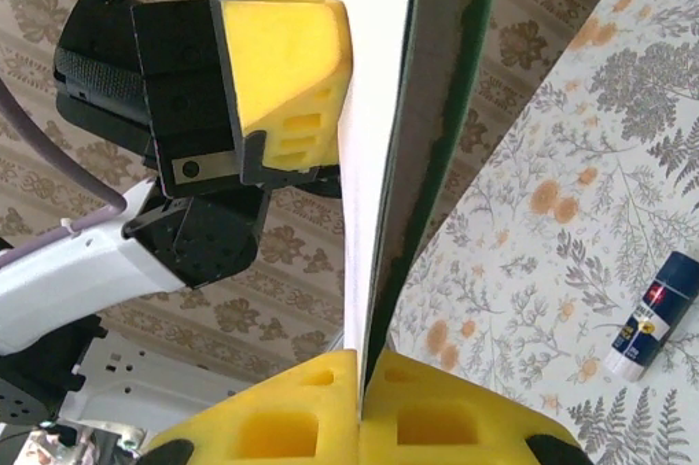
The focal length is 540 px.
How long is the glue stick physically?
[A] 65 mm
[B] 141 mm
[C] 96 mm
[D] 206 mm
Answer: C
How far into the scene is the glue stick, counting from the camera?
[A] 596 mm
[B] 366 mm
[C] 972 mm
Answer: B
